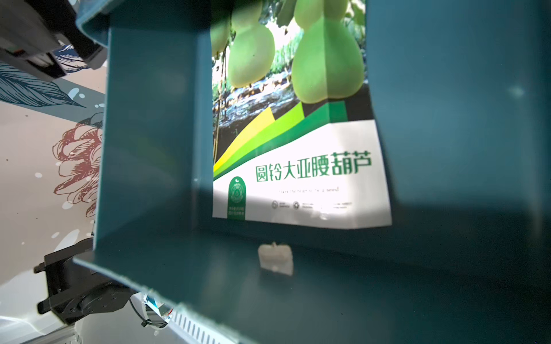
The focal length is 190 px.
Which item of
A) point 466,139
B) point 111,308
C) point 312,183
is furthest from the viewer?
point 111,308

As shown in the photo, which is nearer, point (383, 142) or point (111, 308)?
point (383, 142)

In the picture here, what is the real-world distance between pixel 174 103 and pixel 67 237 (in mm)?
621

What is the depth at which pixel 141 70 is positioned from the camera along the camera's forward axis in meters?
0.119

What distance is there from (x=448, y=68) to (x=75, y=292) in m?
0.352

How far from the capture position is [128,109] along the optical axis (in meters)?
0.115

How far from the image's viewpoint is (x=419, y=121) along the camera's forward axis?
2.90 inches

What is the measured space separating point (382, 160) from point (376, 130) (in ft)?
0.039

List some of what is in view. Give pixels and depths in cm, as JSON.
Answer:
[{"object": "seed bag", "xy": [298, 166], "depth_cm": 9.7}]

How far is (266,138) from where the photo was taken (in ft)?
0.359

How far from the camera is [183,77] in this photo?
13.8 centimetres

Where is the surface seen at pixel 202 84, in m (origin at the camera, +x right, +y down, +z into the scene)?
(-0.055, -0.060, 0.145)

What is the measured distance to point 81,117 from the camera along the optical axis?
483 millimetres

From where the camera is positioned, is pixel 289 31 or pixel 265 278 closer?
pixel 265 278

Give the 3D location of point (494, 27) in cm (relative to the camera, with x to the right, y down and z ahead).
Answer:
(7.1, -4.3, 6.2)

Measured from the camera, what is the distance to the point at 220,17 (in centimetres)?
13.4

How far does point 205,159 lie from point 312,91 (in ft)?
0.303

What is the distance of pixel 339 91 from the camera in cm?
8.5
